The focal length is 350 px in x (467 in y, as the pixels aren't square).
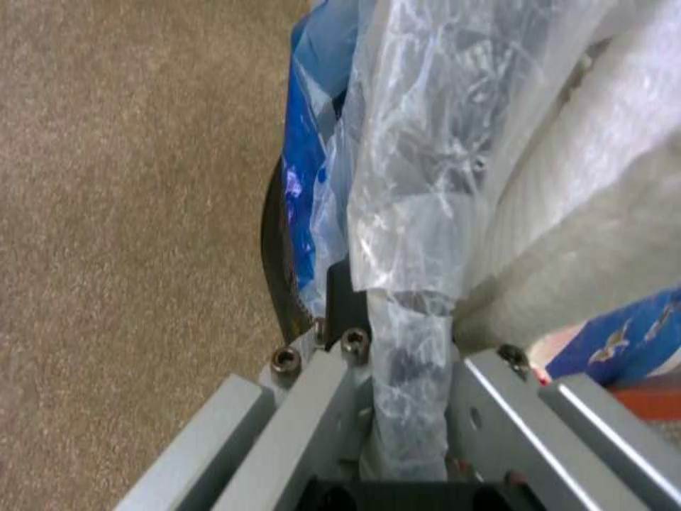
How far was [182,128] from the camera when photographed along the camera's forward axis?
1.210 ft

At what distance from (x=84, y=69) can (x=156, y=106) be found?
2.83 inches

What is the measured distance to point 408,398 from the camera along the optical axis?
90 millimetres

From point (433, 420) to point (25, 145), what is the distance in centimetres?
40.2

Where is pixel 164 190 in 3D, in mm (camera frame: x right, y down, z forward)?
(-177, -51, 347)

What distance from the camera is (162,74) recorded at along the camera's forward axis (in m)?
0.375

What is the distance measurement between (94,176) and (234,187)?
13.0 centimetres

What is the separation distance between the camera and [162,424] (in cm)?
29.9

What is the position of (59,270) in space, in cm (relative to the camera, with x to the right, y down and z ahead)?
(-24.8, 0.8, 30.1)

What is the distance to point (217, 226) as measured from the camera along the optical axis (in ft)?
1.177

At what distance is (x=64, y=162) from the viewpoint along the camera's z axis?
322mm

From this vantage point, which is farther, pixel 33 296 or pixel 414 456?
pixel 33 296

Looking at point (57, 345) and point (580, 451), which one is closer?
point (580, 451)

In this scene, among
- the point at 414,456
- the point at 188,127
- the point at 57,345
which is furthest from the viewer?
the point at 188,127

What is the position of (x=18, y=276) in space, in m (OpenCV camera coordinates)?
(-0.272, 0.012, 0.289)

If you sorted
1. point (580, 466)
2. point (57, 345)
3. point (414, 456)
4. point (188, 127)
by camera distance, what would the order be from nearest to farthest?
point (580, 466) < point (414, 456) < point (57, 345) < point (188, 127)

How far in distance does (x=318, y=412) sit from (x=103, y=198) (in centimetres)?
34.3

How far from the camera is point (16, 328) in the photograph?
28.0cm

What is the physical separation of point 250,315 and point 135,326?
103mm

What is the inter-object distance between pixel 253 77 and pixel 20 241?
26.1 cm

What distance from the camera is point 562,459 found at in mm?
63

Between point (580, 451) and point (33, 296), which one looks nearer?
point (580, 451)

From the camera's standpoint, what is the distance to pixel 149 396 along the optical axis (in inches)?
11.86
